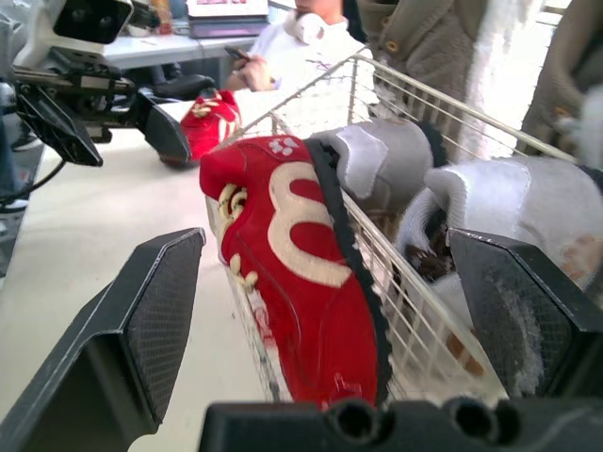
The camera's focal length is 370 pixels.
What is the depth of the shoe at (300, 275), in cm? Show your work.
Physical span ≈ 5.6 cm
Edge pixels: (251, 293), (360, 254)
Span in pixels = sqrt((360 - 251)^2 + (293 - 254)^2) = 116 px
Distance = focal length * physical span / span in pixels = 370 * 5.6 / 116 = 17.9 cm
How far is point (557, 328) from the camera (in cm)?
6.3
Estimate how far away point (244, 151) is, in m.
0.20
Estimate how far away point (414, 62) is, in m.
0.23
